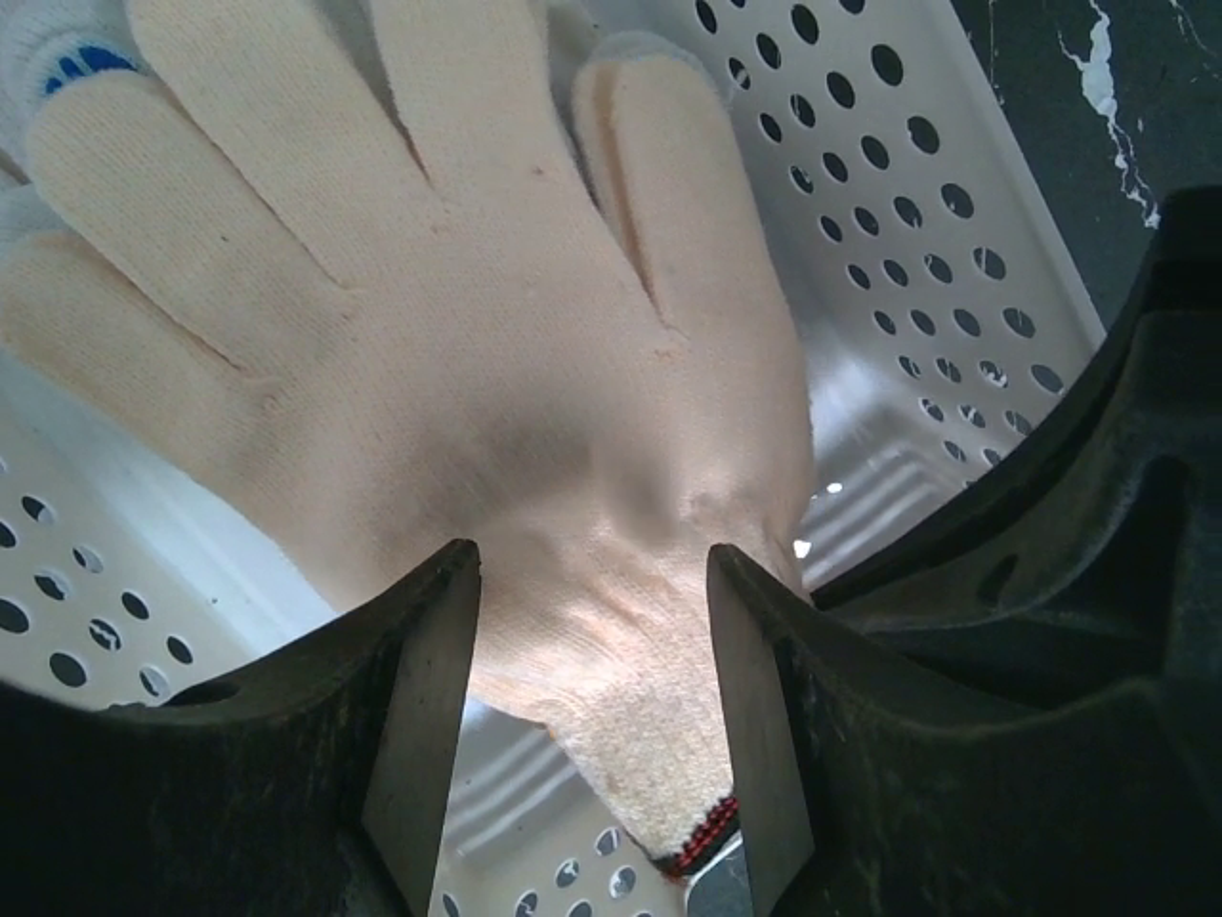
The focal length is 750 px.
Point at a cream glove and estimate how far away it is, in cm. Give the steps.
Location: (396, 342)
Opposite edges: (138, 39), (792, 558)
Apparent span = sqrt((792 - 138)^2 + (558 - 39)^2) = 835 px
Physical span ≈ 16.1 cm
Distance = focal length * physical span / apparent span = 750 * 16.1 / 835 = 14.5 cm
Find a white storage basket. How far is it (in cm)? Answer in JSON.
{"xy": [948, 323], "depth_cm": 17.9}
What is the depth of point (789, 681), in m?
0.085
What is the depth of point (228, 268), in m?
0.141
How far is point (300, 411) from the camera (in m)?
0.150
